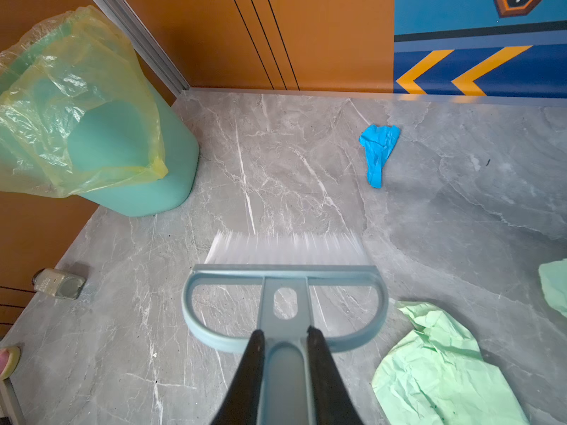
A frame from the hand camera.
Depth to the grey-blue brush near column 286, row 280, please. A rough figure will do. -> Roughly 119 mm.
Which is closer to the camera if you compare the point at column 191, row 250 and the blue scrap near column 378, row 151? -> The blue scrap near column 378, row 151.
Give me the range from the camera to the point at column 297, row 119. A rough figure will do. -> Roughly 466 mm.
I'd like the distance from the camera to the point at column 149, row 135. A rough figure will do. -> Roughly 365 mm.
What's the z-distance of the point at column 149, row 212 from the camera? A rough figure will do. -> Roughly 487 mm.
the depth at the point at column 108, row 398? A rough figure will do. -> Roughly 366 mm.
